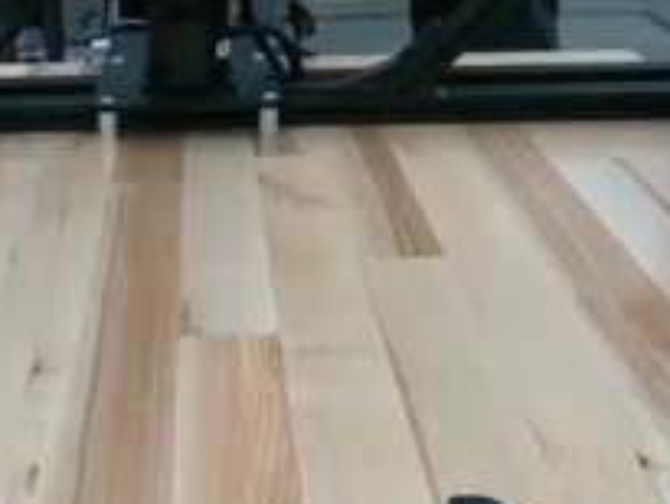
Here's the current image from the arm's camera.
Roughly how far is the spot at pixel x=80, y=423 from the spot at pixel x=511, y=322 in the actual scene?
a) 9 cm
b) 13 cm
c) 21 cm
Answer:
c) 21 cm
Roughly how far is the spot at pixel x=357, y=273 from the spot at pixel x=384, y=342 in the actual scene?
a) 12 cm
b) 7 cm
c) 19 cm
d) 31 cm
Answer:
b) 7 cm
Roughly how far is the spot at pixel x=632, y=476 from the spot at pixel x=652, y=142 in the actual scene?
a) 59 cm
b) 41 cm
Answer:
b) 41 cm
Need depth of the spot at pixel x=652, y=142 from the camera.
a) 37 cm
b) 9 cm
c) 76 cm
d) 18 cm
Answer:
c) 76 cm
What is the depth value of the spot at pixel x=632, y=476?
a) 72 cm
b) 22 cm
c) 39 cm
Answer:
c) 39 cm
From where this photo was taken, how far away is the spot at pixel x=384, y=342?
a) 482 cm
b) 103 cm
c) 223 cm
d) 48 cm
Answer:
d) 48 cm
